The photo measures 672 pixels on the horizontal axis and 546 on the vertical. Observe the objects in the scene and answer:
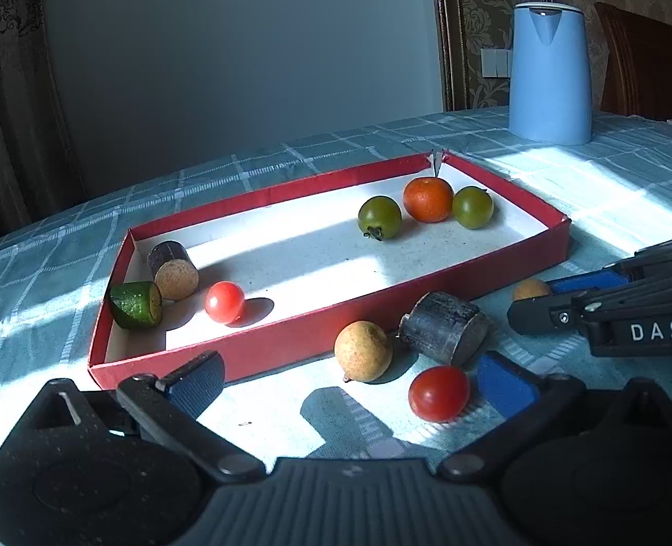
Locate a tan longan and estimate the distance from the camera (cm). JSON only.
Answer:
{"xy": [363, 351], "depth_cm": 18.1}

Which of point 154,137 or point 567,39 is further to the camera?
point 154,137

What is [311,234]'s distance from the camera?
1.080 feet

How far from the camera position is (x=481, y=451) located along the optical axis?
63 millimetres

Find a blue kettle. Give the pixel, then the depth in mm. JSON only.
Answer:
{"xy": [550, 71], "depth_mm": 468}

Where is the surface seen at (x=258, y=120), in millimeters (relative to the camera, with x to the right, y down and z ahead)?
(-244, -473, 1120)

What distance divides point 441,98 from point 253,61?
0.581 metres

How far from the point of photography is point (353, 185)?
1.226ft

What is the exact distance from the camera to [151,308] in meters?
0.235

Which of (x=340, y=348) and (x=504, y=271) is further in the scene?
(x=504, y=271)

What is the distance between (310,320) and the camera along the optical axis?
192 mm

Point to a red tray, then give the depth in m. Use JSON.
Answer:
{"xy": [280, 336], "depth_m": 0.190}

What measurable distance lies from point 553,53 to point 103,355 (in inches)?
25.80

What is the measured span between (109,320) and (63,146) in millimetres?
1222

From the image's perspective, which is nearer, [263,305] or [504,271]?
[504,271]

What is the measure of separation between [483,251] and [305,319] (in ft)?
0.523

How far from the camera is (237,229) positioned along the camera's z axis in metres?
0.346

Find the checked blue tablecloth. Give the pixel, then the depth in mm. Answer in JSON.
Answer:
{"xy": [620, 175], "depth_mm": 376}

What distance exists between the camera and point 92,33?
877 millimetres

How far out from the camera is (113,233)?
41.0cm

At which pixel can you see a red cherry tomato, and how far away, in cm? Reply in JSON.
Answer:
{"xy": [439, 393], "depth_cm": 15.5}

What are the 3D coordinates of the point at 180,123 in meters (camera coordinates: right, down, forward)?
(-0.499, -0.468, 1.090)
